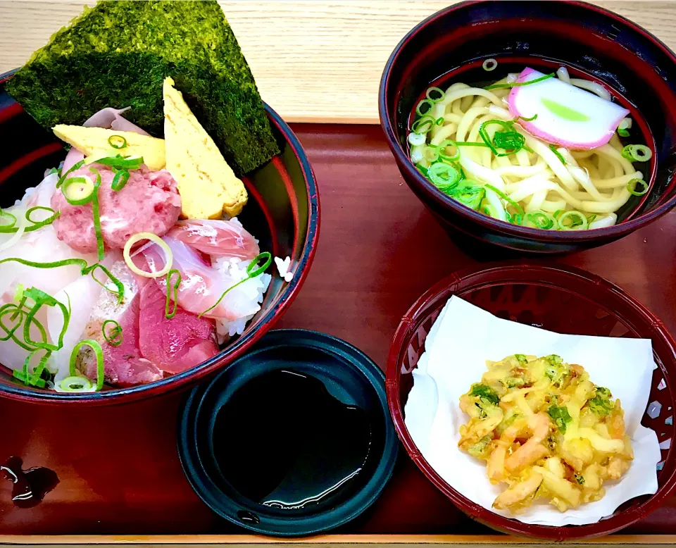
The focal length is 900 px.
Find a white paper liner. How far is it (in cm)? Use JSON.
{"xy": [502, 341], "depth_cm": 44.8}
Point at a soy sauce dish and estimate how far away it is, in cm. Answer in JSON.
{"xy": [290, 435], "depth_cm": 43.3}
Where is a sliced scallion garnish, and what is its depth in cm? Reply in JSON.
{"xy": [251, 274], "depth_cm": 42.2}
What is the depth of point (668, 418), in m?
0.414
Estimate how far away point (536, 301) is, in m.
0.455
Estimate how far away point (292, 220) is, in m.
0.428
